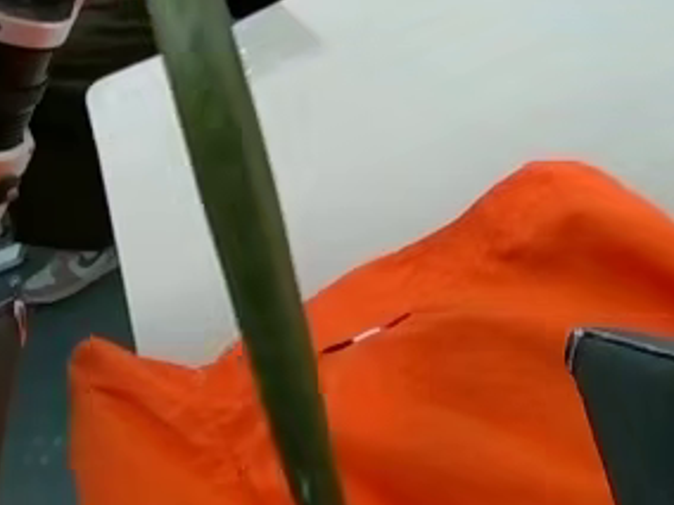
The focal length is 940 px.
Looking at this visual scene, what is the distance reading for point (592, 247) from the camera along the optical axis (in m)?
0.33

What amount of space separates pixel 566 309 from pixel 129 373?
0.16m

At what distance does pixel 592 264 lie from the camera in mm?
331

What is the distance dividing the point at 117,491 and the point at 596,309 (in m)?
0.17

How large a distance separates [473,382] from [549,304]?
4.4 centimetres

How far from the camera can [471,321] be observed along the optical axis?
32.9cm

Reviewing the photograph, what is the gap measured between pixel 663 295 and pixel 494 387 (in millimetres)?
61

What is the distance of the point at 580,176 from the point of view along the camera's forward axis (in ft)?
1.17

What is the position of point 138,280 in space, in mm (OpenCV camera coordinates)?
(-95, 14, 440)

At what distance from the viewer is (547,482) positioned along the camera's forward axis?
272 mm

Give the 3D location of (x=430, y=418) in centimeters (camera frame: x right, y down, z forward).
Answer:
(2.9, 5.4, 30.5)

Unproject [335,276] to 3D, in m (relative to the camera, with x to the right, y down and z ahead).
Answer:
(-0.001, 0.010, 0.402)

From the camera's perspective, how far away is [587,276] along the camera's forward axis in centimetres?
33.1

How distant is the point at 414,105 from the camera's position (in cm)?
49.6

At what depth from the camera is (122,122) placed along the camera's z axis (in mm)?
600

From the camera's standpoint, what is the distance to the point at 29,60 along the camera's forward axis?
0.29 metres
